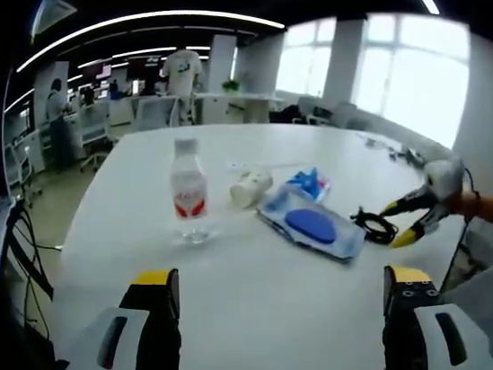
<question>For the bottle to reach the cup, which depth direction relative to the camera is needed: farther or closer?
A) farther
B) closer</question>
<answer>A) farther</answer>
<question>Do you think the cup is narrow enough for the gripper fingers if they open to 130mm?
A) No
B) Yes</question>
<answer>B) Yes</answer>
